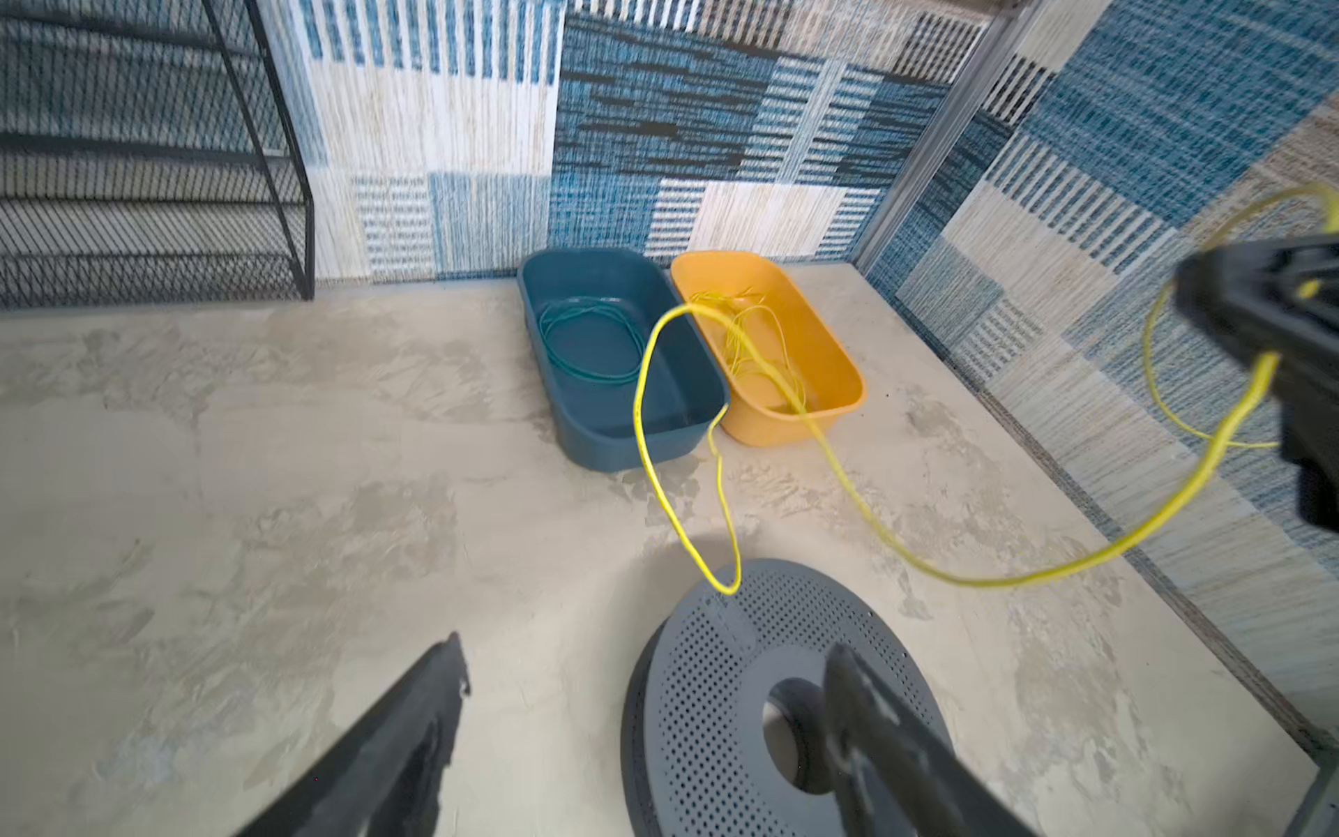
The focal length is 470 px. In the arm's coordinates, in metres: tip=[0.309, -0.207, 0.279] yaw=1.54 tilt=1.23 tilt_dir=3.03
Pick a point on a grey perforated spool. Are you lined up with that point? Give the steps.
Grey perforated spool: pixel (704, 782)
Going straight down, the gripper lands at: (537, 811)
Gap right in the image ≈ 0.082 m
Gap up in the image ≈ 0.007 m
Image right, in the arm's axes = (cos(yaw), sin(yaw)) = (cos(1.54), sin(1.54)) = (0.031, 1.000)
Image up, in the arm's axes = (-sin(yaw), cos(yaw)) = (-1.000, 0.031)
Move = gap right × image right + gap up × image up = 0.082 × (0.031, 1.000) + 0.007 × (-1.000, 0.031) = (-0.004, 0.082) m
Target = tip + move = (0.309, -0.207) + (-0.004, 0.082) = (0.305, -0.125) m
Distance to move = √((-0.004)² + 0.082²) = 0.082 m
Lined up (within 0.02 m)? 0.082 ≥ 0.02, so no
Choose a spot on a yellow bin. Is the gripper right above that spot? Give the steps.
Yellow bin: pixel (760, 420)
Going straight down, the gripper lands at: (537, 811)
Gap right in the image ≈ 0.167 m
Gap up in the image ≈ 0.270 m
Image right, in the arm's axes = (cos(yaw), sin(yaw)) = (cos(1.54), sin(1.54)) = (0.031, 1.000)
Image up, in the arm's axes = (-sin(yaw), cos(yaw)) = (-1.000, 0.031)
Move = gap right × image right + gap up × image up = 0.167 × (0.031, 1.000) + 0.270 × (-1.000, 0.031) = (-0.265, 0.175) m
Target = tip + move = (0.309, -0.207) + (-0.265, 0.175) = (0.044, -0.032) m
Distance to move = √((-0.265)² + 0.175²) = 0.318 m
Lined up (within 0.02 m)? 0.318 ≥ 0.02, so no
